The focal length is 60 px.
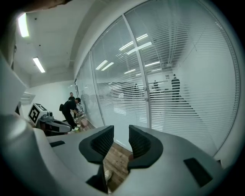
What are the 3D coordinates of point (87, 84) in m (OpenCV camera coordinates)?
(-1.096, -0.387, 1.633)

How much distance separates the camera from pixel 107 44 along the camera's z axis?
785 millimetres

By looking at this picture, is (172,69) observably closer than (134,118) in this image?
Yes

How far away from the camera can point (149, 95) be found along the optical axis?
0.578 metres

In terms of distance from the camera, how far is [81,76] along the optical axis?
6.338 ft

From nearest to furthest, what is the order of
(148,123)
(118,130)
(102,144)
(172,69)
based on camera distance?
(102,144), (172,69), (148,123), (118,130)

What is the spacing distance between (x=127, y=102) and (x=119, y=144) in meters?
1.278

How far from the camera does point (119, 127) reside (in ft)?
3.376

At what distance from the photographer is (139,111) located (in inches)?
27.46

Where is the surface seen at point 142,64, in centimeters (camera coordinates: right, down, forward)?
(21.9, -34.6, 54.5)

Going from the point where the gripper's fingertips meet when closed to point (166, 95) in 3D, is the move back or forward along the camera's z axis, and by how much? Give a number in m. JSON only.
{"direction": "forward", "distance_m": 0.360}

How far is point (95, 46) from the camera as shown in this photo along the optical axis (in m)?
1.019

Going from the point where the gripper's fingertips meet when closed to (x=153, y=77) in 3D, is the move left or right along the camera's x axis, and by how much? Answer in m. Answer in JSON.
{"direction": "right", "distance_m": 0.318}

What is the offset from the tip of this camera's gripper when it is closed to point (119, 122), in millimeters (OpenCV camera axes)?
(-27, 396, 869)

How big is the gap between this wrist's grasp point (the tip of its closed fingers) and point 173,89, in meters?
0.582

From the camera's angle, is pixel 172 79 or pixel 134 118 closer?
pixel 172 79

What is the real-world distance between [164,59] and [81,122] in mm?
3696

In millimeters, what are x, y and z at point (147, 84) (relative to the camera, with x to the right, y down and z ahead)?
(264, -129, 568)

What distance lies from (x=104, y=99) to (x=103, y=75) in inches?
18.28

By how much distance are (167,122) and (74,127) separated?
10.947 feet

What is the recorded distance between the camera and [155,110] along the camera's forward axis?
56.6cm

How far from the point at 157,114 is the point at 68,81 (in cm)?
460.9

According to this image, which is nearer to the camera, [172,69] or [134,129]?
[134,129]

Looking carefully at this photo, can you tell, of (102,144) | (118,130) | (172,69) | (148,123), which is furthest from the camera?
(118,130)

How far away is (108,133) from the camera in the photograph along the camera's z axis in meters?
0.084

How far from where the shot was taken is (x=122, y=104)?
2.776 ft

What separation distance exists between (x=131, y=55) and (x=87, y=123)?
310.9 centimetres
